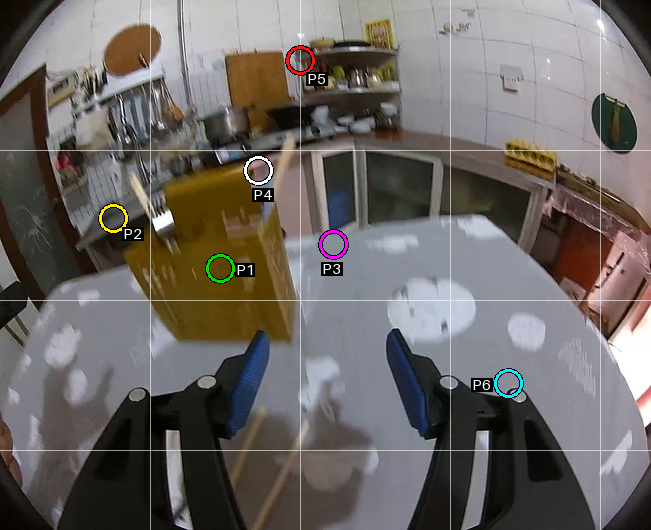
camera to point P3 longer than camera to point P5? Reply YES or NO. NO
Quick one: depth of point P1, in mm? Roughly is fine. 198
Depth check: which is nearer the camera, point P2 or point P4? point P2
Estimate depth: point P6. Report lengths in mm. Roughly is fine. 179
